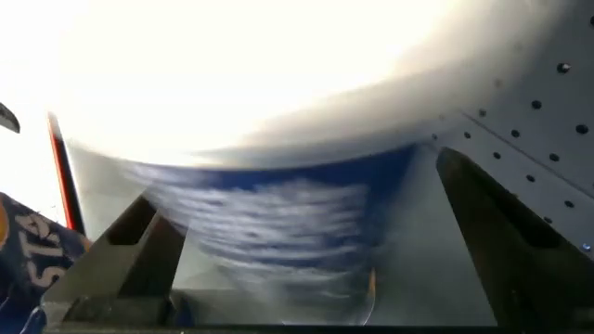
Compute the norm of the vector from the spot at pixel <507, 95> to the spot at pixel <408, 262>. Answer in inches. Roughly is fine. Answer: About 5 in.
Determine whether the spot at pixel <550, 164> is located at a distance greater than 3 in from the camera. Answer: Yes.
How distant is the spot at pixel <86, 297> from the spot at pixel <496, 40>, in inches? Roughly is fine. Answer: About 9 in.
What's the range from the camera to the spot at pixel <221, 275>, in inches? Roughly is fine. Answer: About 8 in.
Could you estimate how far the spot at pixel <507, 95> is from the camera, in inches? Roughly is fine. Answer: About 8 in.
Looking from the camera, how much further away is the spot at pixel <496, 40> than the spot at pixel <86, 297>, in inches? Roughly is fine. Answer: About 5 in.
